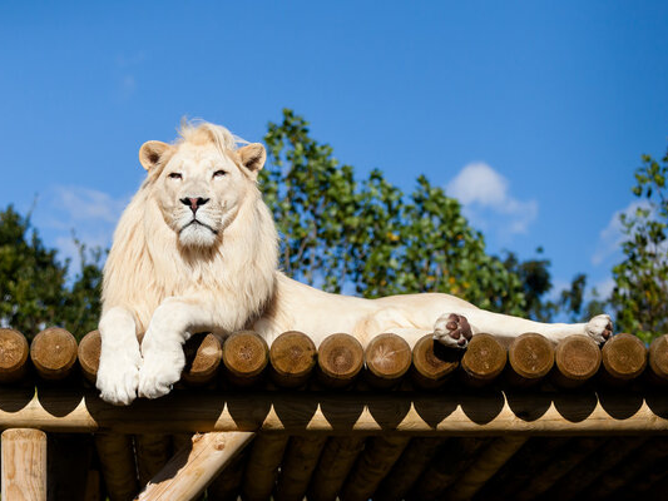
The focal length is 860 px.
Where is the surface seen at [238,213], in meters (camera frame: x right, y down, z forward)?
(-0.41, -0.16, 3.72)

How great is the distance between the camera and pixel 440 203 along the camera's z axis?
8.99m

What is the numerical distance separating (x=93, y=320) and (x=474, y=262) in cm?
515

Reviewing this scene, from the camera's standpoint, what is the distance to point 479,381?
128 inches

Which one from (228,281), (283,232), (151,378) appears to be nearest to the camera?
(151,378)

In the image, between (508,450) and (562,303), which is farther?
(562,303)

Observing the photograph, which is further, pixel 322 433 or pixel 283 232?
pixel 283 232

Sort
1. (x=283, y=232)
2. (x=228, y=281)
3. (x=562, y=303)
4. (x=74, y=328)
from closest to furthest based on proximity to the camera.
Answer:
(x=228, y=281) → (x=283, y=232) → (x=74, y=328) → (x=562, y=303)

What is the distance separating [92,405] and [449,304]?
5.59ft

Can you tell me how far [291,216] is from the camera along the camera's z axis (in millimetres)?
8697

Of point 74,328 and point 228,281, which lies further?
point 74,328

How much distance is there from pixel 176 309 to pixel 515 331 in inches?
56.9

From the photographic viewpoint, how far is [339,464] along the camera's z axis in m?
4.18

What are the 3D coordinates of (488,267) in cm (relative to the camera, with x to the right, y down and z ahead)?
(162, 18, 901)

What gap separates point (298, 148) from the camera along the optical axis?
28.7 ft

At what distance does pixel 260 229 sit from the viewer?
151 inches

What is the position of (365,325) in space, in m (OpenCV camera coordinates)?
(0.15, 0.35, 3.98)

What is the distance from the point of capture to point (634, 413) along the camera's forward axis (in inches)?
136

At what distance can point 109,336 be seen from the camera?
3.09m

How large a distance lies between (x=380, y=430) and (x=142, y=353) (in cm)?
98

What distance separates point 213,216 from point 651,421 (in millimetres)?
1961

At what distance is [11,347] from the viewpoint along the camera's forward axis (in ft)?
9.96

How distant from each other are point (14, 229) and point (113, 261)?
10744 mm
